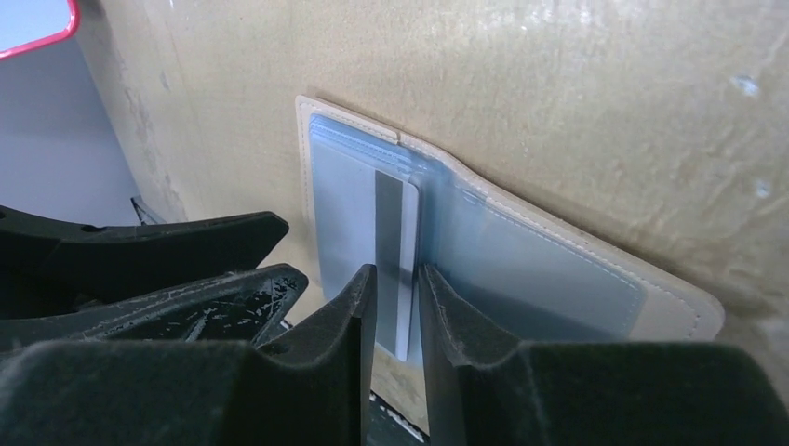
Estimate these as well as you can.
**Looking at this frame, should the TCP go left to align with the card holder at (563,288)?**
no

